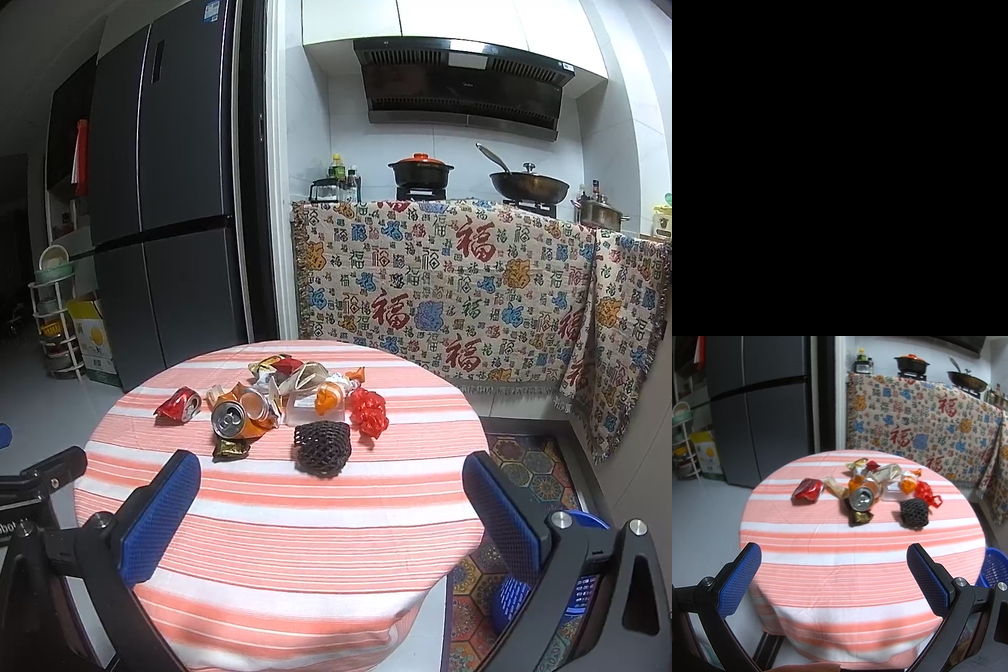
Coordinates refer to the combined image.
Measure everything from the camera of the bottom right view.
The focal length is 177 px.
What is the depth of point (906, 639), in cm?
18.5
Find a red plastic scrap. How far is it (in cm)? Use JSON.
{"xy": [927, 493], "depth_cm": 39.8}
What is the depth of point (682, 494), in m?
1.487
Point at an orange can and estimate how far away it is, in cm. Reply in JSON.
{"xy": [862, 497], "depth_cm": 36.5}
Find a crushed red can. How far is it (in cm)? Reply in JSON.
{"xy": [808, 490], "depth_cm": 39.8}
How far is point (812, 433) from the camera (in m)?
1.039
